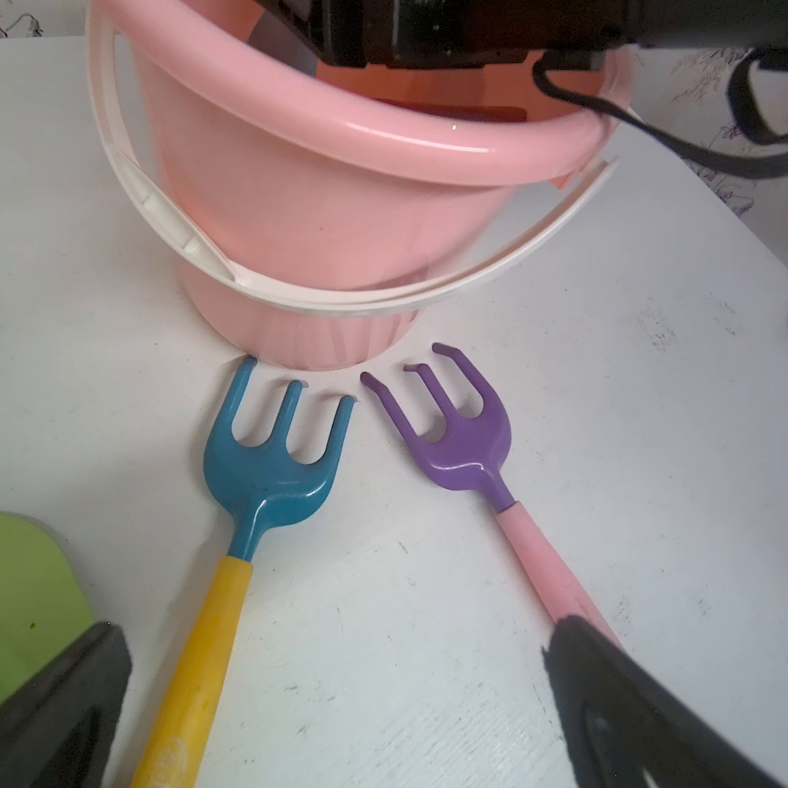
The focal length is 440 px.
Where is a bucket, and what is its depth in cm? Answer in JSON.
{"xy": [324, 209], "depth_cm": 15.2}
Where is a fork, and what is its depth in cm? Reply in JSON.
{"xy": [464, 458], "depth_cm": 27.0}
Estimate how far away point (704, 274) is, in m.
0.45
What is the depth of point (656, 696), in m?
0.07
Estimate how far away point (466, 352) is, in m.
0.33
